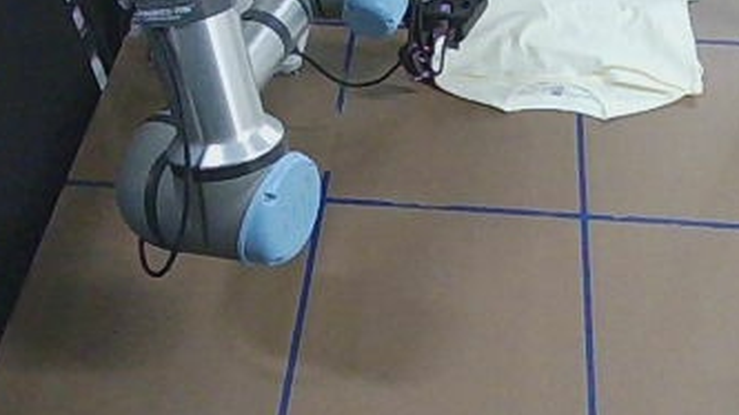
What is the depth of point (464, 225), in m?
1.226
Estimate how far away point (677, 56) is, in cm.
140.8
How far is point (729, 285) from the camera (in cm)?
116.9
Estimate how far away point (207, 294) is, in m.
1.155
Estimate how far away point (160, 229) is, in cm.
83.5
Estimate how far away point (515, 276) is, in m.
1.175
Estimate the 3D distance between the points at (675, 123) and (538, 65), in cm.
25.1
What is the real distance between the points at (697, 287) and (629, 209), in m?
0.157
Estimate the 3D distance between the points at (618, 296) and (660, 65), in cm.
47.0
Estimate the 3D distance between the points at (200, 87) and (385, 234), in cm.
51.2
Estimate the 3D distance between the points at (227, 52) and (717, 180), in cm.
83.4
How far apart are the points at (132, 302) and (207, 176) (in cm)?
45.8
